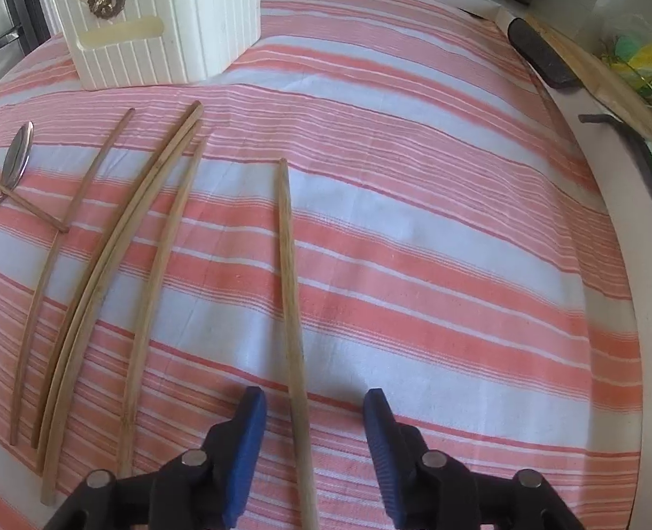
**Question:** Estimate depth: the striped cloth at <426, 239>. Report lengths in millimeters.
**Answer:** roughly 161 mm

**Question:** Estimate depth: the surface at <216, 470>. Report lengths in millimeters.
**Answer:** roughly 66 mm

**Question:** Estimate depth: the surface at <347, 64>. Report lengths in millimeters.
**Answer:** roughly 244 mm

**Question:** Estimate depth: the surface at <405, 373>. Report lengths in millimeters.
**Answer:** roughly 128 mm

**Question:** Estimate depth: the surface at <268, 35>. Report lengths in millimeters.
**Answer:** roughly 270 mm

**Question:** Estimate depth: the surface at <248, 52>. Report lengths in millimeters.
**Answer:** roughly 248 mm

